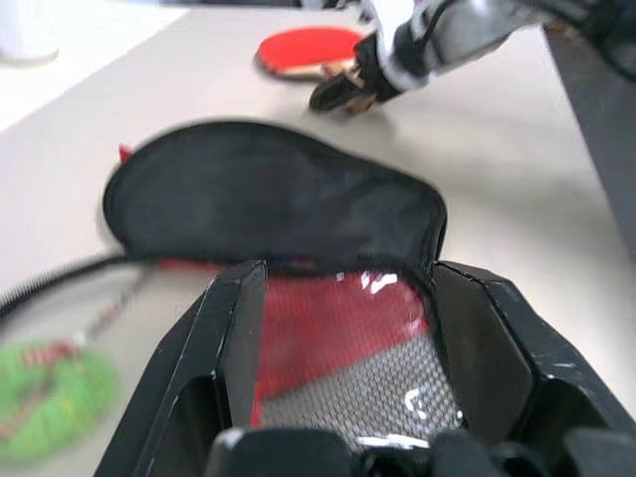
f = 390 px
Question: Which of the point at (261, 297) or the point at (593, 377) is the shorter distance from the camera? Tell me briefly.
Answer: Going with the point at (593, 377).

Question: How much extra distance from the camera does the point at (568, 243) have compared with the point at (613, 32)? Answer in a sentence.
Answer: It's 0.041 m farther away.

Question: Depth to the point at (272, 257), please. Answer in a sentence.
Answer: It's 0.259 m away.

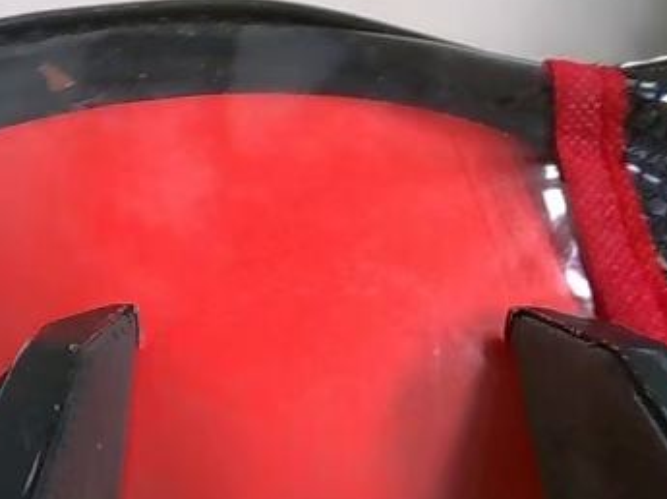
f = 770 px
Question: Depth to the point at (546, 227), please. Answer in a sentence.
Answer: It's 0.122 m away.

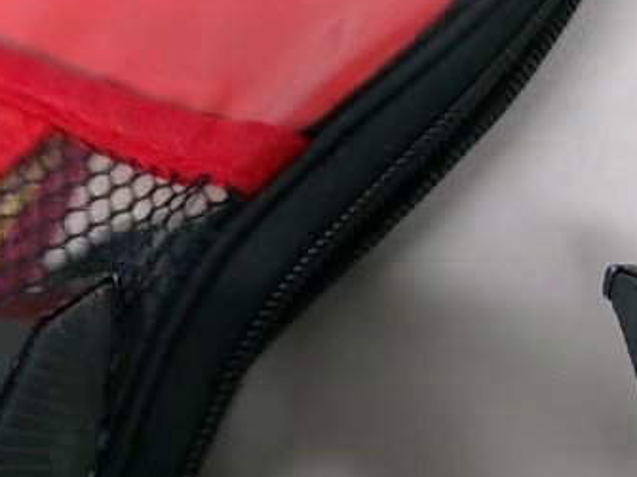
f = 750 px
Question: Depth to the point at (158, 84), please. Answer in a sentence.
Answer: It's 0.116 m away.

